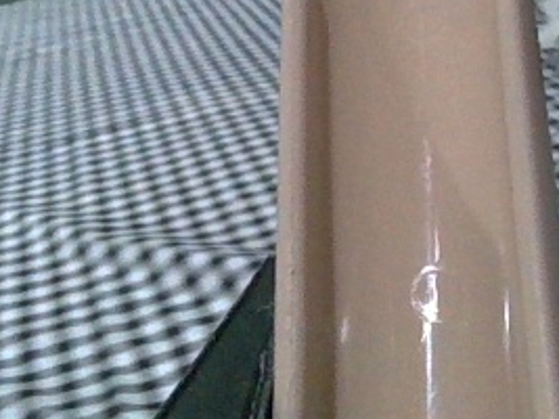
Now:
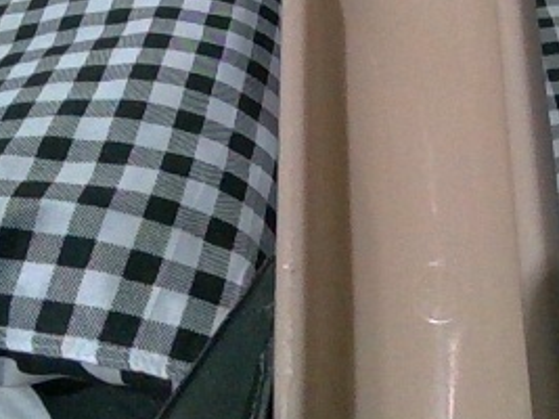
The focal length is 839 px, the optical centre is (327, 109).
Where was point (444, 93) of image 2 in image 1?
moved
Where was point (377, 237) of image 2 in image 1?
moved
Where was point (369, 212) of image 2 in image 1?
moved
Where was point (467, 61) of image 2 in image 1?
moved
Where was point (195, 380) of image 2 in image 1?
on the gripper
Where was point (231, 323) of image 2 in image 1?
on the gripper
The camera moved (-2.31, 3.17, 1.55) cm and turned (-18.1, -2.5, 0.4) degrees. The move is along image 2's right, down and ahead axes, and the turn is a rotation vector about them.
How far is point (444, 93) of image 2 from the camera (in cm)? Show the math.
In image 1: it moved, so can't triangulate
Depth ≈ 9.7 cm
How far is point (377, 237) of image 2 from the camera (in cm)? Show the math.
In image 1: it moved, so can't triangulate
Depth ≈ 9.0 cm
